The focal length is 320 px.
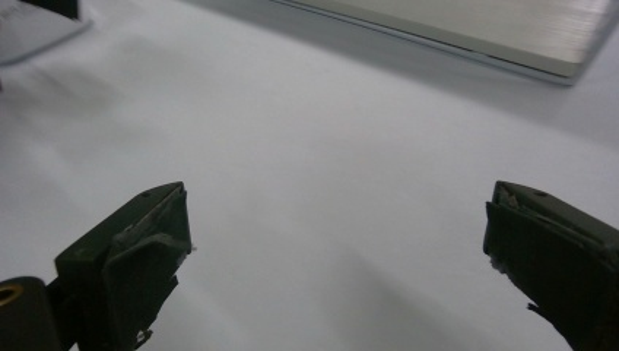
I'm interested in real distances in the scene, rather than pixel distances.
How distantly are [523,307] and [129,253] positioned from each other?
0.468 feet

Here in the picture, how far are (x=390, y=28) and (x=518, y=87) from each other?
105 millimetres

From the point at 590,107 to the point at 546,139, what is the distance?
0.04m

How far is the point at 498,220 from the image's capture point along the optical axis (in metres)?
0.08

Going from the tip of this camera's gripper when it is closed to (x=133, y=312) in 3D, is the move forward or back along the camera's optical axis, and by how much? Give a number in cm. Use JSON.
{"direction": "back", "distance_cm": 4.7}

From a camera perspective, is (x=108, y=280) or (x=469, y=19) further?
(x=469, y=19)

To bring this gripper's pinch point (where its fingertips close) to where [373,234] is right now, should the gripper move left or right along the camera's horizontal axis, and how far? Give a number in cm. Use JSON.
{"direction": "right", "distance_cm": 2.2}

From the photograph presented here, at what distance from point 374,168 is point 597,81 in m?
0.16

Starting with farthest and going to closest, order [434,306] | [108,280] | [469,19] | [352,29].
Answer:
[352,29], [469,19], [434,306], [108,280]

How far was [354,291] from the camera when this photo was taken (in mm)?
137

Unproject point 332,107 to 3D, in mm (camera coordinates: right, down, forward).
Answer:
(15, -45, 210)

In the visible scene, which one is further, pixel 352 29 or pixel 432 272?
pixel 352 29

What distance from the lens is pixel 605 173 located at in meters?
0.16

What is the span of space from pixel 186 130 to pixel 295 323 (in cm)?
14.2

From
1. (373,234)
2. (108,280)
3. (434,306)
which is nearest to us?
(108,280)

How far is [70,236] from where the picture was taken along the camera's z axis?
0.17m

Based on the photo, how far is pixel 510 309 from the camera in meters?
0.13

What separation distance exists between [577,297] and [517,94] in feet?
0.57

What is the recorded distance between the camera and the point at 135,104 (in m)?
0.23

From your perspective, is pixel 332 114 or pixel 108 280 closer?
pixel 108 280

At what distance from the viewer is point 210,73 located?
0.25 m

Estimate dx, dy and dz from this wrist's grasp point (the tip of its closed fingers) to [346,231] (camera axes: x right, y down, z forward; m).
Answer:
(0.010, 0.021, 0.043)

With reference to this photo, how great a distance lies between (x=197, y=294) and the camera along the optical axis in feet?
0.47

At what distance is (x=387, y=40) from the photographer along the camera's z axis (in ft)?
0.82

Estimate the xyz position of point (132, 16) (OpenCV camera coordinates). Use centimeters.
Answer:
(-18.2, -16.3, 32.5)

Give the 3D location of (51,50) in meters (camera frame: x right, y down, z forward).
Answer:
(-0.240, -0.116, 0.294)

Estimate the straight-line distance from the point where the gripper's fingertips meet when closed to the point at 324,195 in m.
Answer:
0.06
